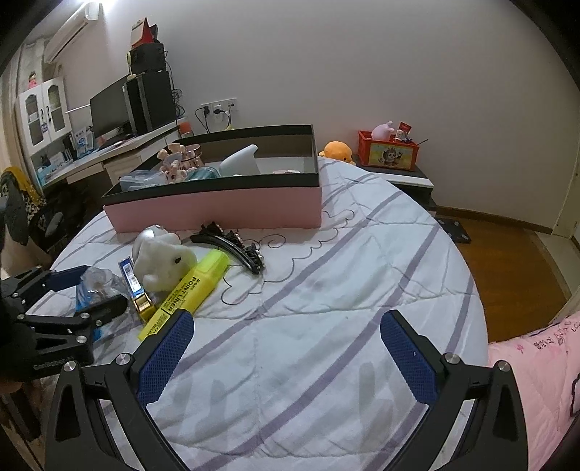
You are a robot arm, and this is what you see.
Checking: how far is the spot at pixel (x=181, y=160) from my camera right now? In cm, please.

28.6

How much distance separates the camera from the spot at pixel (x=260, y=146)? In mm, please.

385

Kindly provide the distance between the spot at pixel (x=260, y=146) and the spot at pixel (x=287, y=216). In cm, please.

23.5

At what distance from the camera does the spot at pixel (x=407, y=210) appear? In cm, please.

23.6

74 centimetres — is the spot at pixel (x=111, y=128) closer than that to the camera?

No

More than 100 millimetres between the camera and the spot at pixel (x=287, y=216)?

Yes

